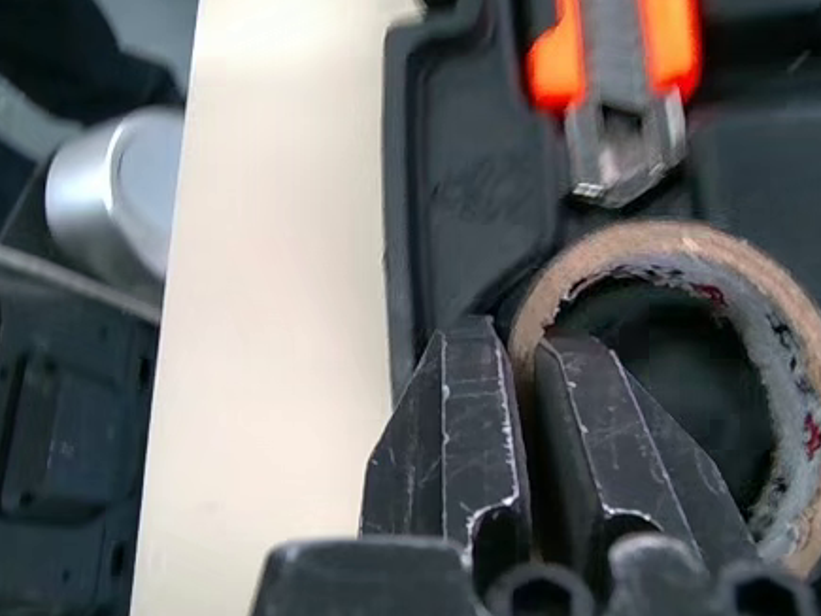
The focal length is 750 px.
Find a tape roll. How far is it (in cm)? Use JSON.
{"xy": [687, 257], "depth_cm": 9.7}
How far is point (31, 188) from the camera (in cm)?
34.7
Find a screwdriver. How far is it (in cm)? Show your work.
Position in the image: (616, 65)
Opposite edges: (535, 41), (699, 41)
Span in pixels = 699 - 535 = 164 px
Physical span ≈ 2.7 cm
Distance from the camera = focal length * physical span / span in pixels = 750 * 2.7 / 164 = 12.3 cm
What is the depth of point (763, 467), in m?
0.103
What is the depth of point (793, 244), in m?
0.103
